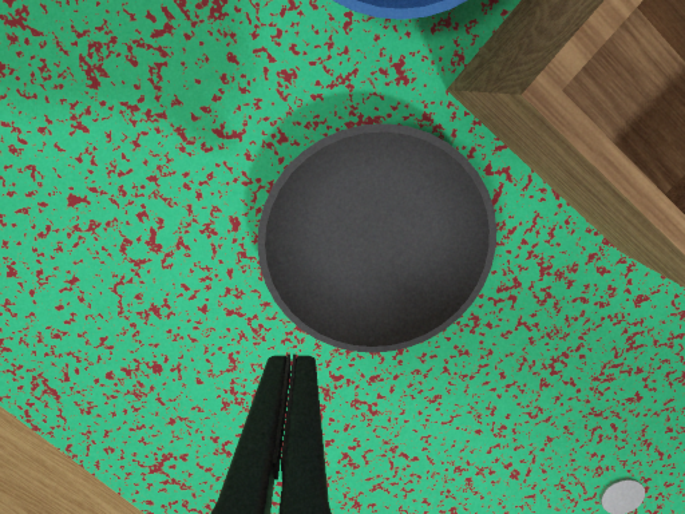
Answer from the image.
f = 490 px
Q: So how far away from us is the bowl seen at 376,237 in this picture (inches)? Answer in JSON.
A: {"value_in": 8.5}
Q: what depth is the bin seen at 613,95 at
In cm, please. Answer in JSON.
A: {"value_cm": 20.3}
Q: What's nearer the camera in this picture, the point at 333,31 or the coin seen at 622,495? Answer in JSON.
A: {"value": "point at 333,31"}
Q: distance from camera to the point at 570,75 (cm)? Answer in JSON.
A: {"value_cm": 12.8}
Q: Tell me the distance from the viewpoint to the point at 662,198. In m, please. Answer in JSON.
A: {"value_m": 0.140}
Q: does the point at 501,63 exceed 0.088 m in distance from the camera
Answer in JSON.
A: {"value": true}
